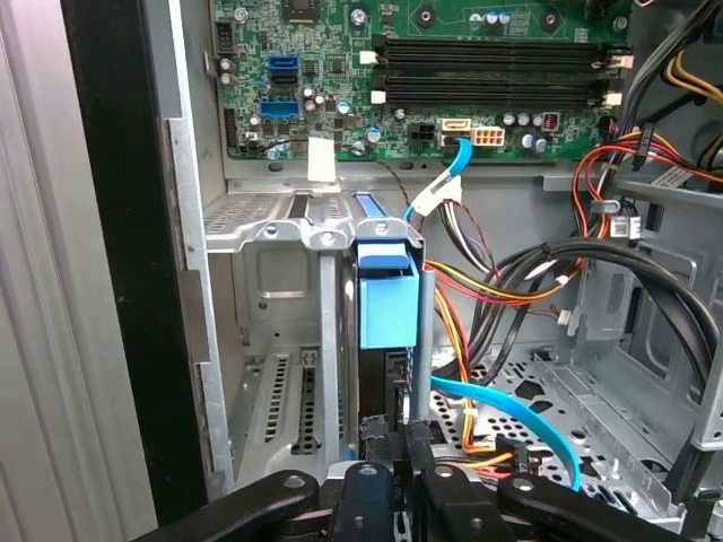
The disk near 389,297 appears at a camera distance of 16 centimetres.
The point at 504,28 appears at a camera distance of 26 centimetres.
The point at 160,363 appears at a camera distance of 14 centimetres.
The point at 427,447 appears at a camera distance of 13 centimetres.
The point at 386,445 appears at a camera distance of 15 centimetres.
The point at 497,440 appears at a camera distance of 25 centimetres.
